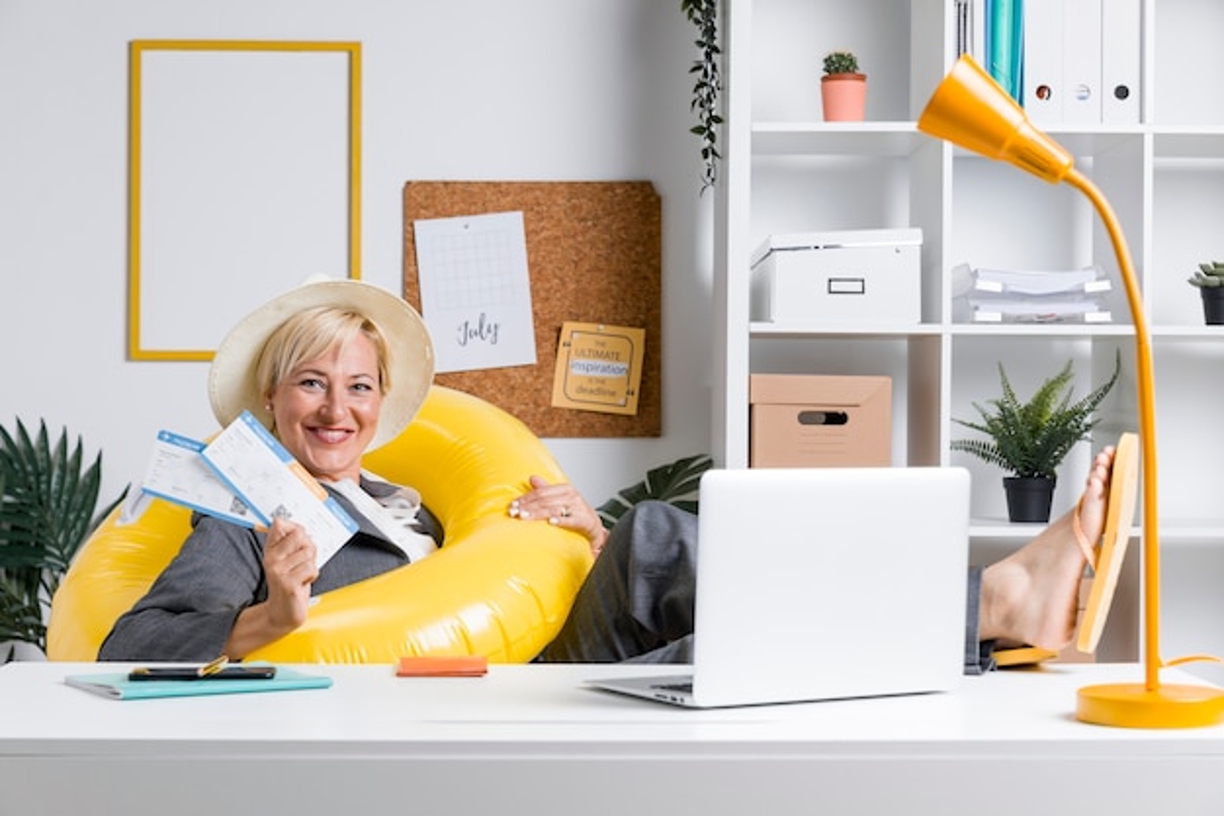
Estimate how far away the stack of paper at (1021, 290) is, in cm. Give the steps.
Edges: (952, 291), (1110, 293)
Real size: about 32.0 cm
Size in the image = sqrt((1110 - 952)^2 + (293 - 291)^2) = 158 px
Focal length: about 1570 px
Depth = focal length * real size / size in the image = 1570 * 32.0 / 158 = 318.0 cm
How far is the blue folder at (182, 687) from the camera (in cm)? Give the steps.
Edges: (74, 687), (332, 679)
Real size: about 24.3 cm
Size in the image = sqrt((332 - 74)^2 + (687 - 679)^2) = 258 px
Depth = focal length * real size / size in the image = 1570 * 24.3 / 258 = 147.9 cm
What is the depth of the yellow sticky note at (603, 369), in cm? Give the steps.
Edges: (604, 324), (593, 411)
Real size: about 19.5 cm
Size in the image = sqrt((604 - 593)^2 + (411 - 324)^2) = 88 px
Depth = focal length * real size / size in the image = 1570 * 19.5 / 88 = 347.9 cm
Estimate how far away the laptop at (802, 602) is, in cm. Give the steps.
Edges: (588, 684), (962, 679)
Real size: about 34.2 cm
Size in the image = sqrt((962 - 588)^2 + (684 - 679)^2) = 374 px
Depth = focal length * real size / size in the image = 1570 * 34.2 / 374 = 143.6 cm
